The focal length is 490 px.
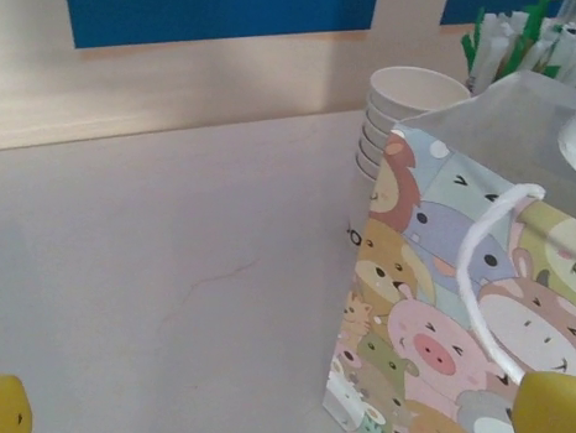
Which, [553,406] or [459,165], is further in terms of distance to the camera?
[459,165]

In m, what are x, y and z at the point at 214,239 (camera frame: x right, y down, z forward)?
(-0.082, 0.025, 0.537)

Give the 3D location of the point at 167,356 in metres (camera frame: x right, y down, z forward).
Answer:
(-0.106, 0.123, 0.421)

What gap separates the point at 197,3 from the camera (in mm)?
601

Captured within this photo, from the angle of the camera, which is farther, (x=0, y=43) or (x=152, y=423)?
(x=0, y=43)

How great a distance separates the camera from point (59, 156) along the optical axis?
24.38 inches

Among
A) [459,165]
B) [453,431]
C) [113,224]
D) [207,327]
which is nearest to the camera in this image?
[459,165]

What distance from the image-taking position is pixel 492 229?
208mm

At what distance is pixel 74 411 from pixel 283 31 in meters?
0.533

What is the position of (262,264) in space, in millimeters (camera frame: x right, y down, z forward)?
(-27, 51, 517)

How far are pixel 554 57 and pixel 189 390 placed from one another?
1.583ft

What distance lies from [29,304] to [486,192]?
41.4 cm

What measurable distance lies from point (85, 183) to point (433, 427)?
1.554ft

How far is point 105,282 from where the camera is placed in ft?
1.555

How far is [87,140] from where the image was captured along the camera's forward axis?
2.140 ft

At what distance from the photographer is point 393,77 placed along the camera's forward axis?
44.7 cm

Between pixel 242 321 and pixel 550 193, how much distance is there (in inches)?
11.07

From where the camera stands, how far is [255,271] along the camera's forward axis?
1.662ft

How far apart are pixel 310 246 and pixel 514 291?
34.1cm

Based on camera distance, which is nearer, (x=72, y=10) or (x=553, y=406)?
(x=553, y=406)

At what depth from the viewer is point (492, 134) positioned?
283mm

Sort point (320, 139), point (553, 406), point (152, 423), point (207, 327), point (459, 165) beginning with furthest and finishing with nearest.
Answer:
1. point (320, 139)
2. point (207, 327)
3. point (152, 423)
4. point (459, 165)
5. point (553, 406)

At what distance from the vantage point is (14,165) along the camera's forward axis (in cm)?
59.5
